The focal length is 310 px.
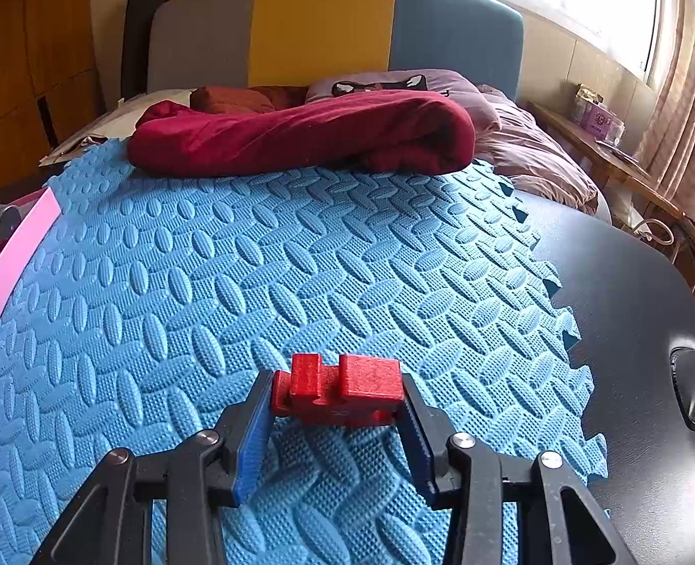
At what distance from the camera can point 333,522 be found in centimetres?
8.9

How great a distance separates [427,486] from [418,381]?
6.9 centimetres

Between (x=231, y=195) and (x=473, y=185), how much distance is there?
0.217 metres

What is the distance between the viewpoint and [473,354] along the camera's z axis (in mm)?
147

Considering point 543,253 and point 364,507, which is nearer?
point 364,507

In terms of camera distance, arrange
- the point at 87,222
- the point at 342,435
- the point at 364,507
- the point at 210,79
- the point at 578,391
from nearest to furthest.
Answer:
the point at 364,507 < the point at 342,435 < the point at 578,391 < the point at 87,222 < the point at 210,79

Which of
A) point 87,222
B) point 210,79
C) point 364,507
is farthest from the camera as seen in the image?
point 210,79

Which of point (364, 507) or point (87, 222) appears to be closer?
point (364, 507)

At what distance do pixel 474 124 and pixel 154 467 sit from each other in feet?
1.694

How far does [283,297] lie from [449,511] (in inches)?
5.04

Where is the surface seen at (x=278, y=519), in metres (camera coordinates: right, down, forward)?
(-0.025, 0.087, 0.087)

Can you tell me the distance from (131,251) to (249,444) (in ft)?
0.544

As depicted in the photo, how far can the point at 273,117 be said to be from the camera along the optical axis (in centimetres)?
23.8

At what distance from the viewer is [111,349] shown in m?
0.123

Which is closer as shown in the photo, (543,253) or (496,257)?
(496,257)

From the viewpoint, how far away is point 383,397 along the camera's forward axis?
0.095 m

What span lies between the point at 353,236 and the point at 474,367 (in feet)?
0.355

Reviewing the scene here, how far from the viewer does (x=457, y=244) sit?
206mm

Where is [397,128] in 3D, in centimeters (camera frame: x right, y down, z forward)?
(3.9, -11.8, 21.4)

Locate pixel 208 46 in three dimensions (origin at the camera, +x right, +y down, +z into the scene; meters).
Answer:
(-0.388, -0.690, 0.633)

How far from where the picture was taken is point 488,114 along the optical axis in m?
0.399

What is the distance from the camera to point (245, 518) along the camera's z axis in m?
0.085

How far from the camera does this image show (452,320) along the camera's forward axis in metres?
0.159
